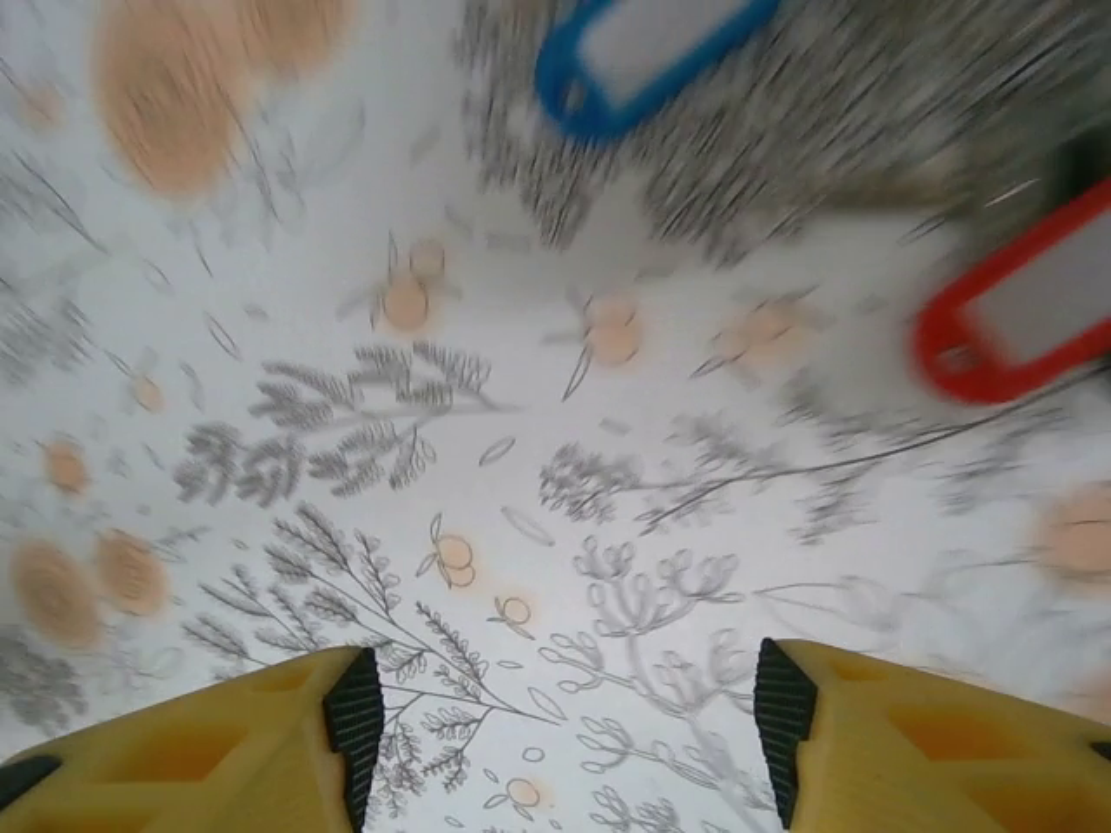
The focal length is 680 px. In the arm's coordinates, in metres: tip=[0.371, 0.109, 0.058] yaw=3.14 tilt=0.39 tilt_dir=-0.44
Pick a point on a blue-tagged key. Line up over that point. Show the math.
Blue-tagged key: at (622, 56)
Where the gripper would land: (657, 517)
Gap right in the image: about -0.008 m
Gap up in the image: about 0.089 m
Image right, in the arm's axes = (cos(yaw), sin(yaw)) = (cos(3.14), sin(3.14)) = (-1.000, 0.002)
Image up, in the arm's axes = (-sin(yaw), cos(yaw)) = (-0.002, -1.000)
Move = gap right * image right + gap up * image up = -0.008 * (-1.000, 0.002) + 0.089 * (-0.002, -1.000) = (0.008, -0.089) m
New position = tip + move = (0.371, 0.109) + (0.008, -0.089) = (0.379, 0.020) m
Length of the move = sqrt(0.008^2 + (-0.089)^2) = 0.089 m
Already lined up (within 0.02 m)? 0.089 >= 0.02, so no
